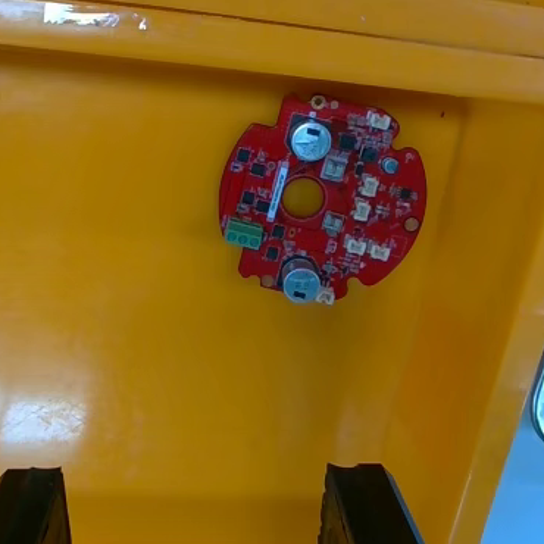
Prompt: The round red circuit board at pixel <374, 205> width? (Unit: centimeters)
Response: About 9.1 centimetres.

Prompt: Please compare the yellow bin at pixel <62, 28> and the round red circuit board at pixel <374, 205> and say which is nearer to the camera.
Response: The yellow bin.

